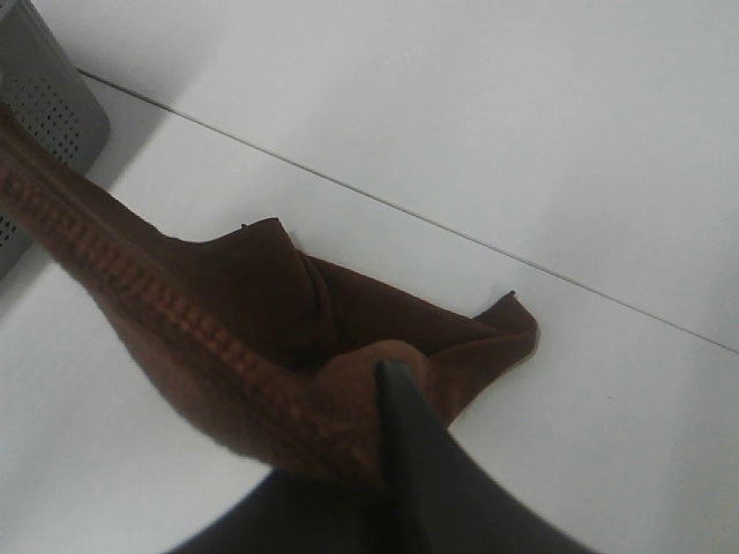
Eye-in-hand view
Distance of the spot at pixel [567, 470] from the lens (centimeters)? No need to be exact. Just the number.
47
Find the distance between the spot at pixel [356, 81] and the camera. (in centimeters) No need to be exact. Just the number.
65
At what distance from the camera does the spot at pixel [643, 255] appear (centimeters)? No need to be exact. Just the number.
54
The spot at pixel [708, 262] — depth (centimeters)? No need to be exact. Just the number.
53
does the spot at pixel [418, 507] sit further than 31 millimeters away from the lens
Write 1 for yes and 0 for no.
1
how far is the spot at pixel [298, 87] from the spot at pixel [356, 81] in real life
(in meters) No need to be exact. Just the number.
0.07
